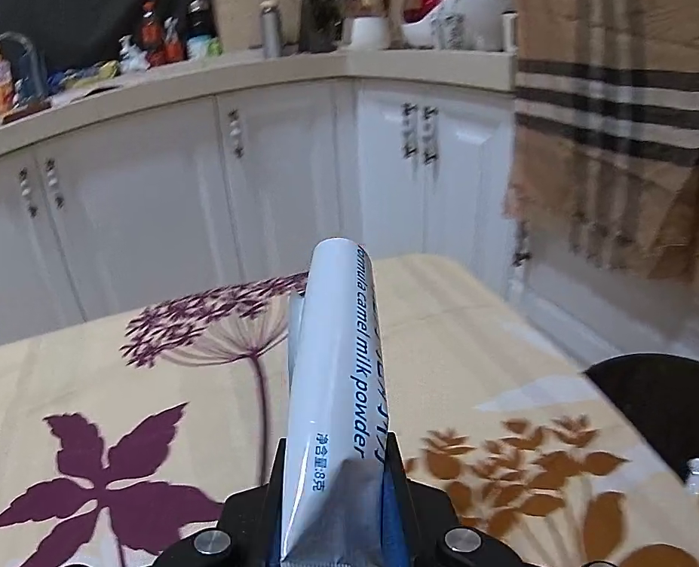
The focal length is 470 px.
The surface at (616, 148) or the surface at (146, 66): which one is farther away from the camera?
surface at (146, 66)
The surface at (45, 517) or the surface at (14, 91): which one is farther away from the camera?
surface at (14, 91)
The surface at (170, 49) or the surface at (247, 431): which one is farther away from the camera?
surface at (170, 49)
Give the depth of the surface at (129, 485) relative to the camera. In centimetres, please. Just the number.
19.6
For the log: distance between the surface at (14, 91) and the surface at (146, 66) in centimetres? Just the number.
47.4
